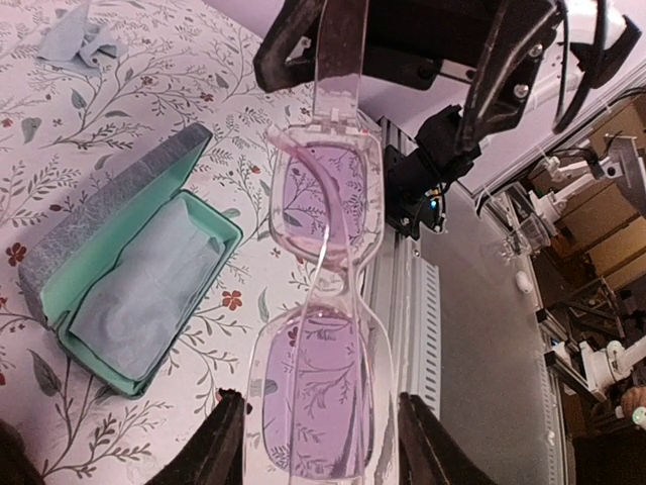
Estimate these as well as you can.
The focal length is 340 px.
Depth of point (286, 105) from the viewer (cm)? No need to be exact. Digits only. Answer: 46
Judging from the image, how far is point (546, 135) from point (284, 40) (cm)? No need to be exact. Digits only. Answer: 70
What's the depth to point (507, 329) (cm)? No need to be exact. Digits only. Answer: 52
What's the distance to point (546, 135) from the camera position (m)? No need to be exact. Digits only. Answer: 0.60
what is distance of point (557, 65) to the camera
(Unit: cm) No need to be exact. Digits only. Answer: 34
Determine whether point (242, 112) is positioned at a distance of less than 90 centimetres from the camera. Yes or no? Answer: Yes
